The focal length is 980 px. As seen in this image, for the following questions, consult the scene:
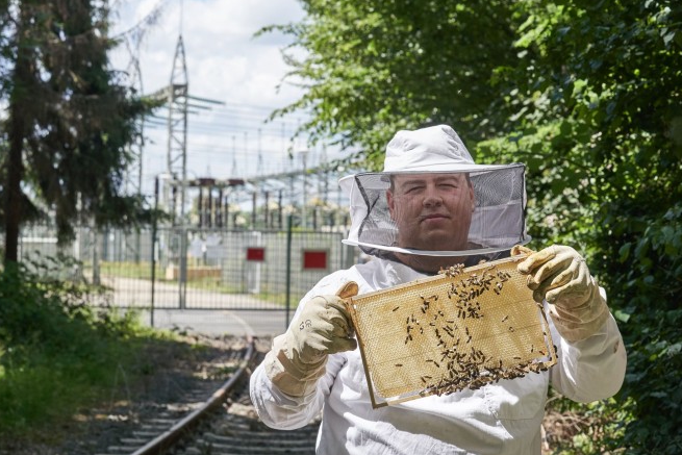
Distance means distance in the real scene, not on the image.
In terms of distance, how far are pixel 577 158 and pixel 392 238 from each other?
3.38m

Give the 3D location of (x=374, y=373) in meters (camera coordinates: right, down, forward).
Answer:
(0.10, 0.44, 2.97)

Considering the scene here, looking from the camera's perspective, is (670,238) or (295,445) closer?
(670,238)

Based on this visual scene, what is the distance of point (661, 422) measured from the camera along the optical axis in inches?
209

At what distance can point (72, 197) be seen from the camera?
59.5 ft

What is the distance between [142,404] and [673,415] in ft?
26.3

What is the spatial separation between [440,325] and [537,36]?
503 centimetres

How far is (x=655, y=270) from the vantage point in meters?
5.70

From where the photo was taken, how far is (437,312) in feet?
9.94

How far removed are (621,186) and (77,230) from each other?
16.2 meters

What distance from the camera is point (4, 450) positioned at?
8916 millimetres

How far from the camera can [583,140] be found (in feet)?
19.4

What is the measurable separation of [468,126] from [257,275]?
70.7ft

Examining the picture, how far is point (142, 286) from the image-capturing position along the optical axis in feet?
126

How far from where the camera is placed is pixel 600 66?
4.98 m

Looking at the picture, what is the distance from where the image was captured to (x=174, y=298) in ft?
105

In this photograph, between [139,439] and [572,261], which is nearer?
[572,261]

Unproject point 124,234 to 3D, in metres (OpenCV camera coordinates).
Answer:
(-4.61, 0.16, 20.79)

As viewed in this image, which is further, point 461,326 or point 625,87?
point 625,87

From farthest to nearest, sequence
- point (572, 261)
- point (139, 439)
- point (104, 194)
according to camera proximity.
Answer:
1. point (104, 194)
2. point (139, 439)
3. point (572, 261)

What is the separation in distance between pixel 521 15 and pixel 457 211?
280 inches

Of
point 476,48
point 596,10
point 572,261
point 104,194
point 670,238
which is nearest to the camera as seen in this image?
point 572,261

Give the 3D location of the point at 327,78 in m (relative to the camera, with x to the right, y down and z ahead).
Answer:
(-0.23, -2.53, 16.61)
